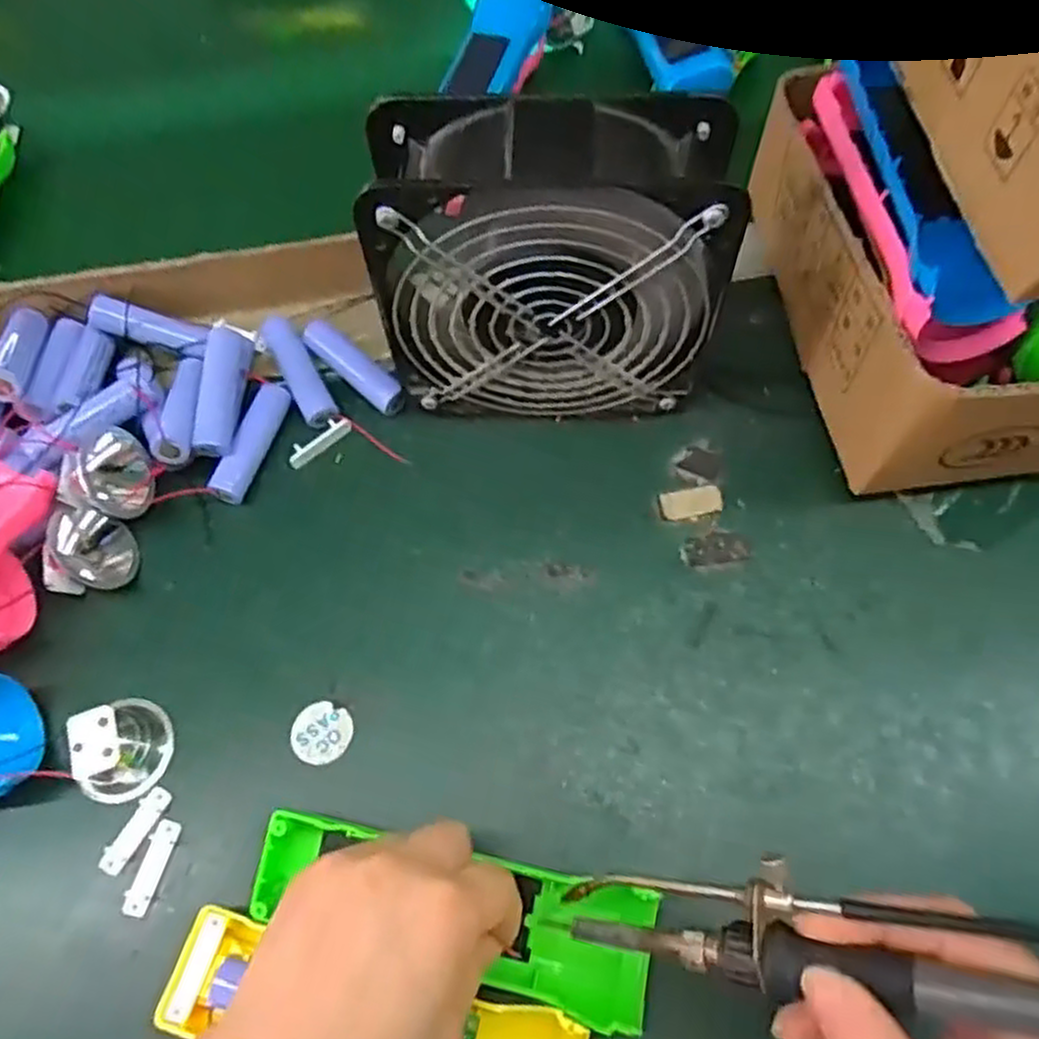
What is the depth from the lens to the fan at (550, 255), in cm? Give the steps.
Edge pixels: (353, 219), (751, 219)
Physical size parallel to the image plane ~ 18.2 cm
Size in the image = 751 - 353 = 398 px
Focal length ~ 780 px
Depth = focal length * physical size / size in the image = 780 * 18.2 / 398 = 35.7 cm
